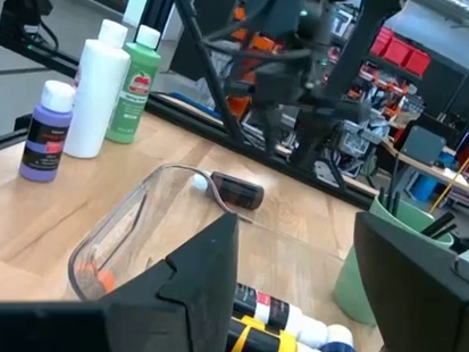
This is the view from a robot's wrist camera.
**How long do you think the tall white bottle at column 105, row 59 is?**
16.1cm

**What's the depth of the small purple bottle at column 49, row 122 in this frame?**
34.6cm

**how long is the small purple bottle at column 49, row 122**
10.3cm

